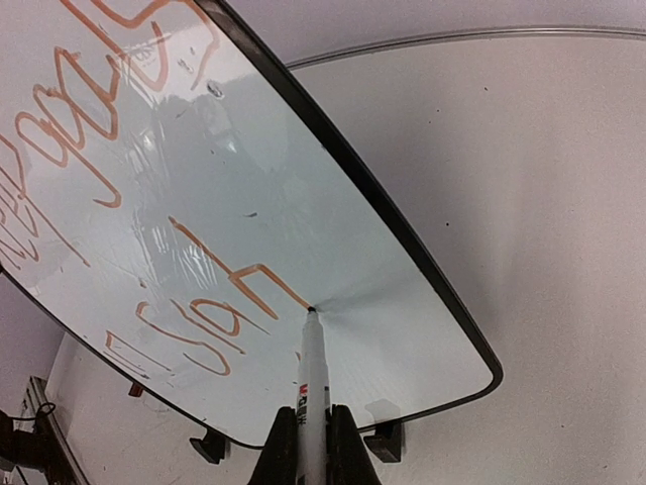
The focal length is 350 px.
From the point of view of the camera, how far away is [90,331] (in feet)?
0.59

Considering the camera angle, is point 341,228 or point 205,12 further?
point 341,228

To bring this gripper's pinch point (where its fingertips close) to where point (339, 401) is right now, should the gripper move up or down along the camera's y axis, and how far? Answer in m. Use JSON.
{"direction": "down", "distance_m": 0.040}

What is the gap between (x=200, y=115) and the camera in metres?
0.10

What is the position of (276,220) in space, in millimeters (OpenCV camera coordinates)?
(-14, -8, 118)

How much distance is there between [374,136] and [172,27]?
0.29m

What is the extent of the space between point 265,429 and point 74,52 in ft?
0.81

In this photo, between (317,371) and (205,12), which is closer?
(205,12)

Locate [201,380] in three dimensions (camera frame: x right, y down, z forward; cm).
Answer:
(-6.9, 8.3, 19.2)

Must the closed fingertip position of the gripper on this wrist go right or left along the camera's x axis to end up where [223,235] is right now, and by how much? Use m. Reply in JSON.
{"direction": "left", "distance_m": 0.036}

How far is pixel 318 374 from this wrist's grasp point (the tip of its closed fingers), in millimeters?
13

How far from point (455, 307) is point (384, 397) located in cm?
7.8

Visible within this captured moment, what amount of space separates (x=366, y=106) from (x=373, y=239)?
31.1cm

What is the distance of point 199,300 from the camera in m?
0.15

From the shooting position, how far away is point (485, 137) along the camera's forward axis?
0.28 meters

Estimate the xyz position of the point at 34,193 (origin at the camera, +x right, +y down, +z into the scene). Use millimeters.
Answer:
(-128, -23, 122)

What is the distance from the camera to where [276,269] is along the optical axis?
0.13 meters

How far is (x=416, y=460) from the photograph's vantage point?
0.632 ft

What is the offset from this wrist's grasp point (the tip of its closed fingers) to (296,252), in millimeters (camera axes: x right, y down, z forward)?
(-9, -48, 31)

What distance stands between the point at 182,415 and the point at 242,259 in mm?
270

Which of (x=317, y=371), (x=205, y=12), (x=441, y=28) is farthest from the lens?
(x=441, y=28)

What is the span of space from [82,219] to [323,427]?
0.13 m

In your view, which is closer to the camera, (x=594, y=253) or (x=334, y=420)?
(x=334, y=420)

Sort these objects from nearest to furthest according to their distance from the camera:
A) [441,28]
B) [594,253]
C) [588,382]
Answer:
[588,382]
[594,253]
[441,28]

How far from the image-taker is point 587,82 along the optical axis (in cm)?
24.3

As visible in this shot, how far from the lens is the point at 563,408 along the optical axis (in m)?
0.16

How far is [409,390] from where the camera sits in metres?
0.17
